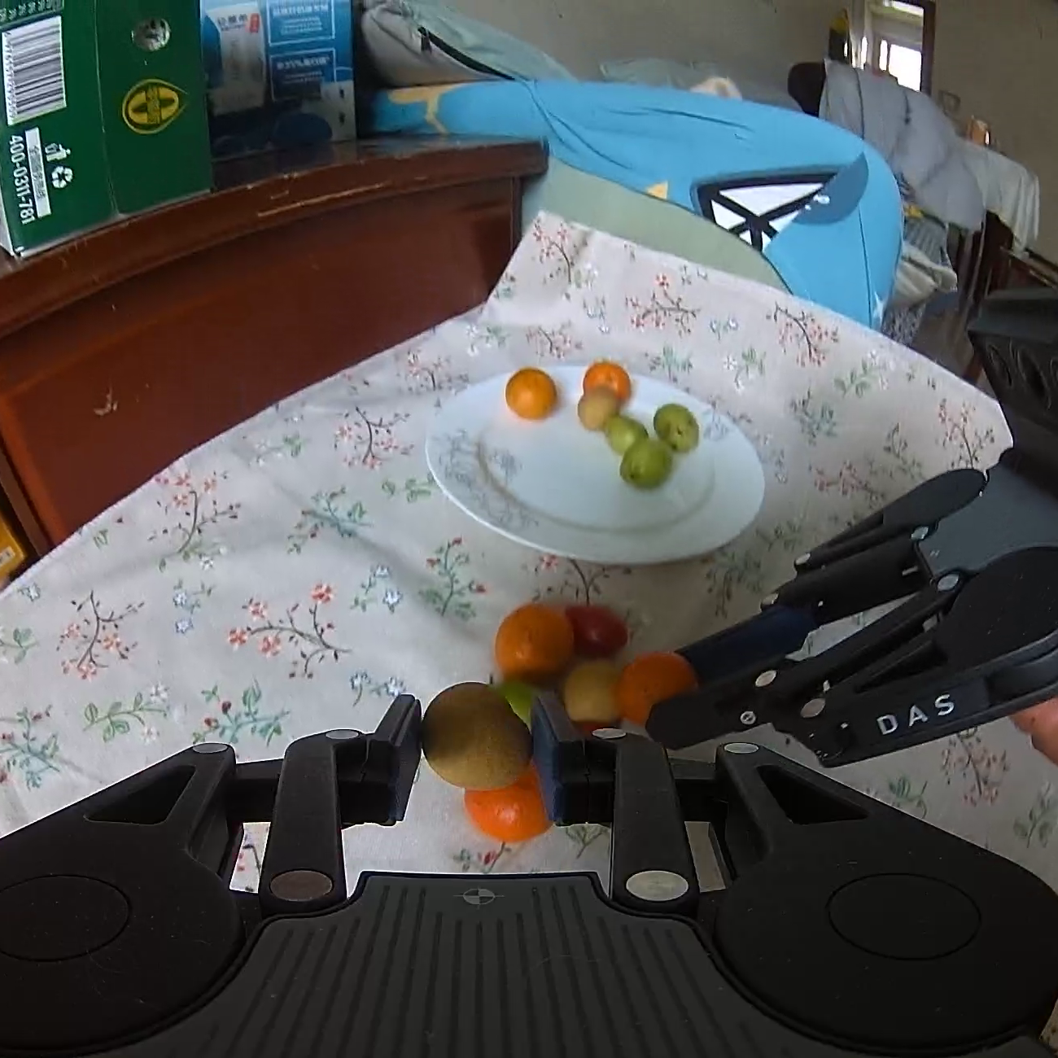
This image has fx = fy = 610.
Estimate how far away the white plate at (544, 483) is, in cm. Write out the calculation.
True size ≈ 20.1 cm
Opposite edges: (428, 437), (763, 493)
Apparent size = √((763 − 428)² + (493 − 437)²) = 340 px
Depth = focal length × true size ÷ apparent size = 610 × 20.1 ÷ 340 = 36.1 cm
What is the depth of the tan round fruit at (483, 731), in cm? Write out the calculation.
True size ≈ 2.5 cm
Opposite edges: (433, 770), (511, 711)
Apparent size = √((511 − 433)² + (770 − 711)²) = 98 px
Depth = focal length × true size ÷ apparent size = 610 × 2.5 ÷ 98 = 15.6 cm
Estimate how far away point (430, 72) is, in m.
0.455
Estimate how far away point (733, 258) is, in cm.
39.1
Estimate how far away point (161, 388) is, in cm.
31.2
